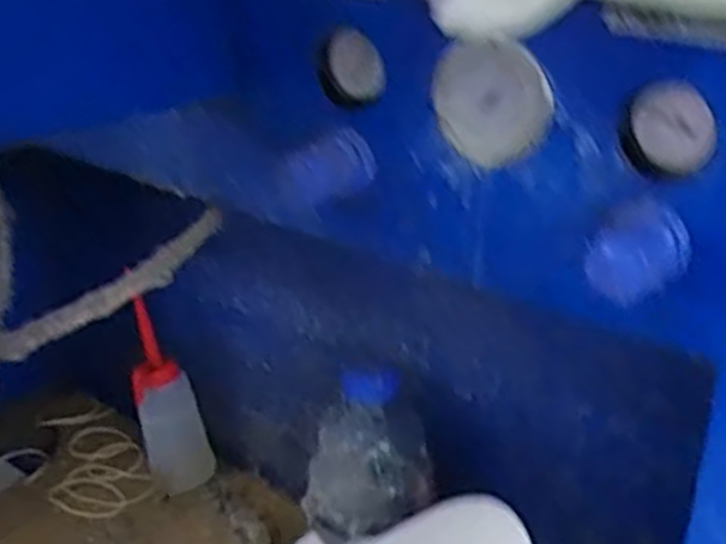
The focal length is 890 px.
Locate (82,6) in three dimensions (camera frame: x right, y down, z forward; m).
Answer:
(-0.130, -0.124, 0.419)

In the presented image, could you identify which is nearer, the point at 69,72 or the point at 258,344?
the point at 69,72

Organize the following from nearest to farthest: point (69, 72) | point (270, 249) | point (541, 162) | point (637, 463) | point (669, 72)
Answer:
point (669, 72), point (541, 162), point (69, 72), point (637, 463), point (270, 249)

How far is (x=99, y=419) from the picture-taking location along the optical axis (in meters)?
0.836

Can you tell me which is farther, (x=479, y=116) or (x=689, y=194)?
(x=479, y=116)

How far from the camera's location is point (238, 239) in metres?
0.658

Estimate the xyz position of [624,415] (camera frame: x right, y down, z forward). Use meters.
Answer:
(0.160, 0.088, 0.538)

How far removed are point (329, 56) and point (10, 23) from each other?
151 millimetres

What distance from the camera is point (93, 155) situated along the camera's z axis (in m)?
0.498

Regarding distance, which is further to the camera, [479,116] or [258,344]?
[258,344]

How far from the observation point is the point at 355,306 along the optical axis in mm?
633

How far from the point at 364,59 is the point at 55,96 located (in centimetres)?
15.0

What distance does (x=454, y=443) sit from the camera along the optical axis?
617 mm

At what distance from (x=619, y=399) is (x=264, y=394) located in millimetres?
304

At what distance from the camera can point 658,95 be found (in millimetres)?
362

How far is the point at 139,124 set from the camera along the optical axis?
487 millimetres

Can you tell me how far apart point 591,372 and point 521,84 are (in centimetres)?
22.5

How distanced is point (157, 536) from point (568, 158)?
47.9cm

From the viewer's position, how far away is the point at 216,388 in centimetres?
72.8

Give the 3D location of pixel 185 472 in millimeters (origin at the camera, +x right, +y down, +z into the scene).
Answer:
(-149, 170, 767)

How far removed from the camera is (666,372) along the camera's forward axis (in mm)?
507

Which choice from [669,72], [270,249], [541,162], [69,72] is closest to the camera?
[669,72]

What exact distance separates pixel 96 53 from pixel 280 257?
253 millimetres
